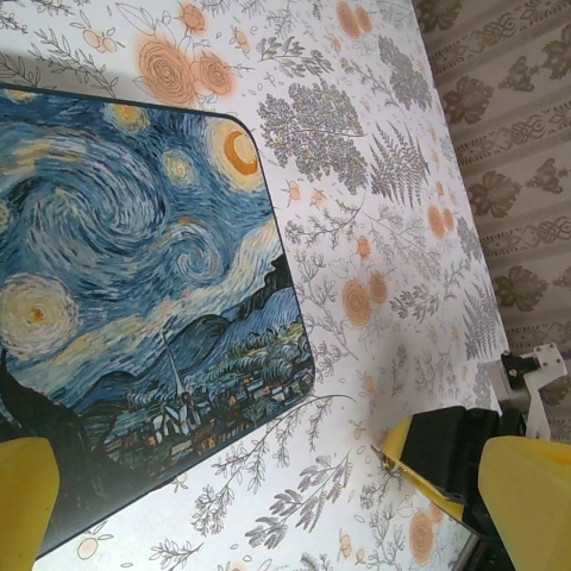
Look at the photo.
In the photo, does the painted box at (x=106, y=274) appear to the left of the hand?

Yes.

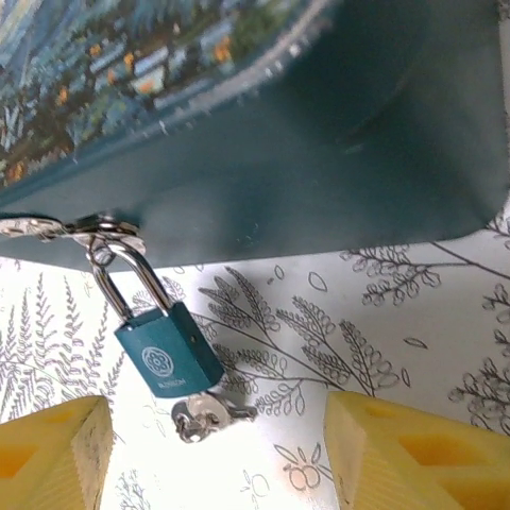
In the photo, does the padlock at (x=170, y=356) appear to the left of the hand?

Yes.

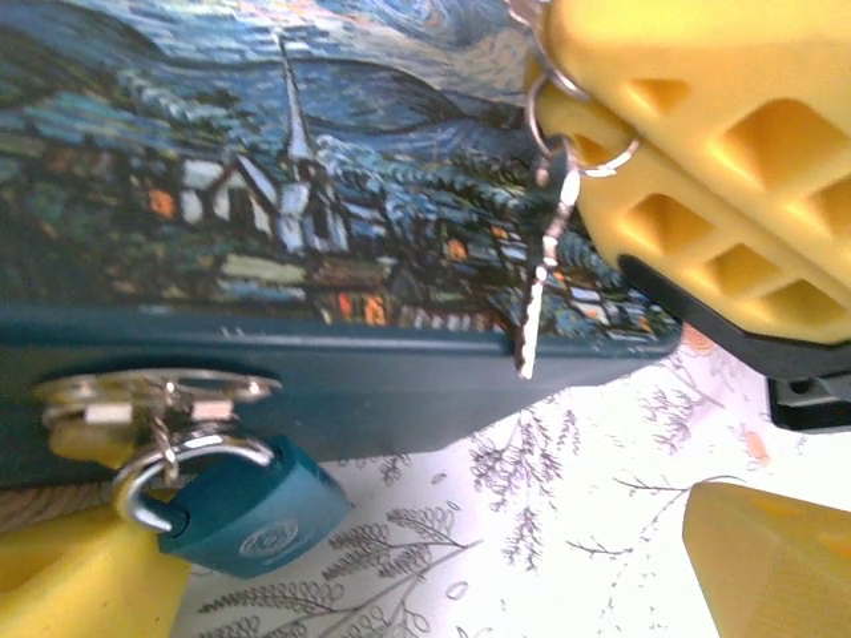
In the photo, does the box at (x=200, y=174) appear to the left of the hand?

Yes.

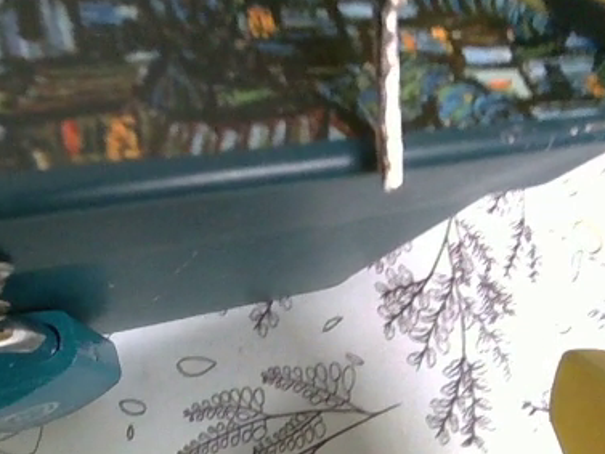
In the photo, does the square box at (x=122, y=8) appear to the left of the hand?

Yes.

